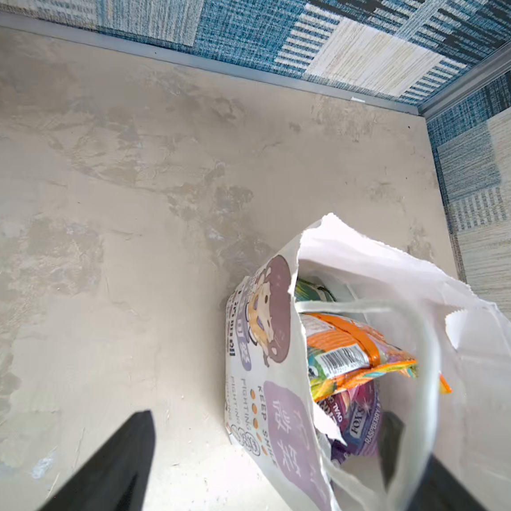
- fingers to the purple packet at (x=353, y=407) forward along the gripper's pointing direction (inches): 5.0
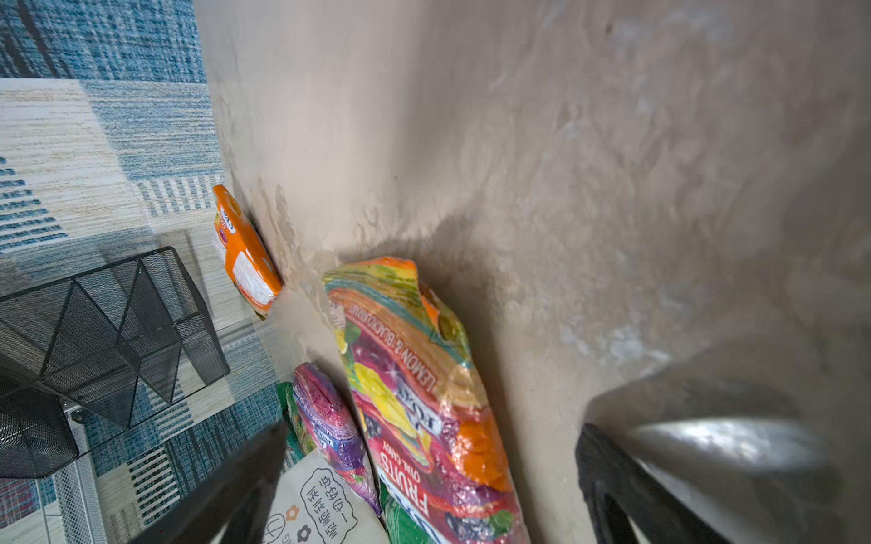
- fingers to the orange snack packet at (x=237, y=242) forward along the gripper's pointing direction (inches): 10.5
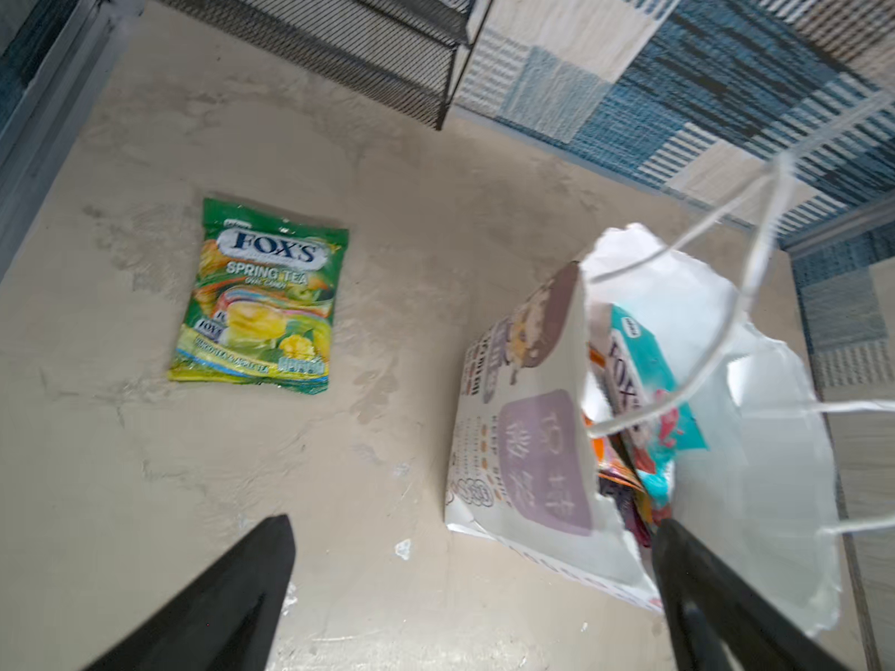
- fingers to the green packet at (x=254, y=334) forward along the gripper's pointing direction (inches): 9.9
